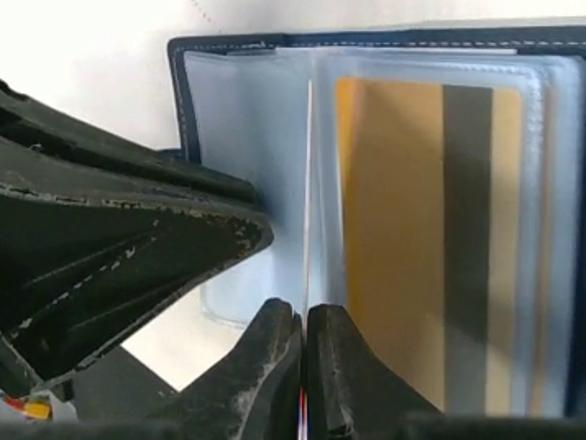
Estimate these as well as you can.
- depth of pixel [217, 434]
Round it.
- Maybe 0.07 m.
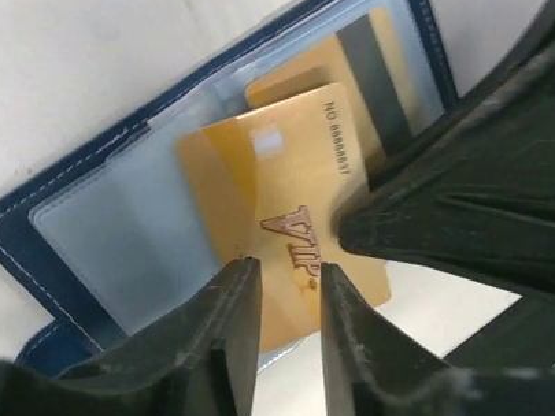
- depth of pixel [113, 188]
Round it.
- Maybe 0.16 m.
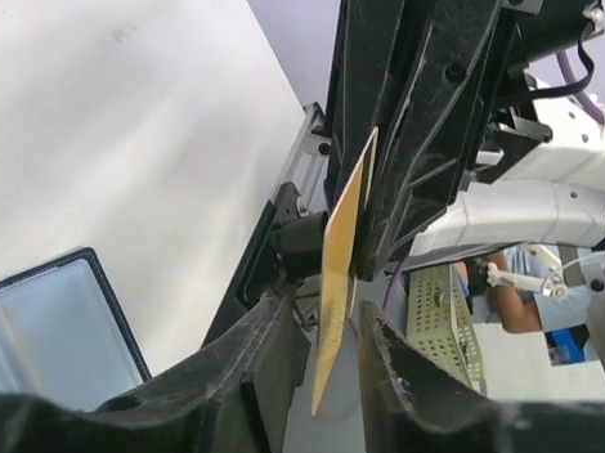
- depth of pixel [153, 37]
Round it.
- Maybe 0.44 m.
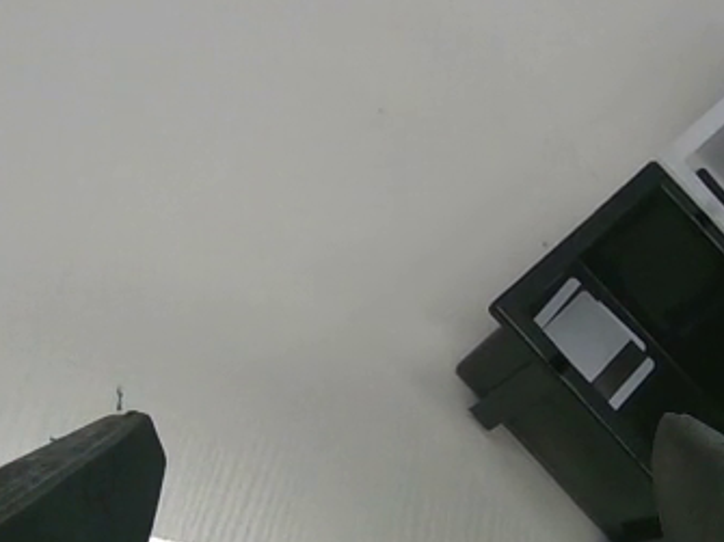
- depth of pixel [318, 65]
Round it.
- Maybe 0.46 m.
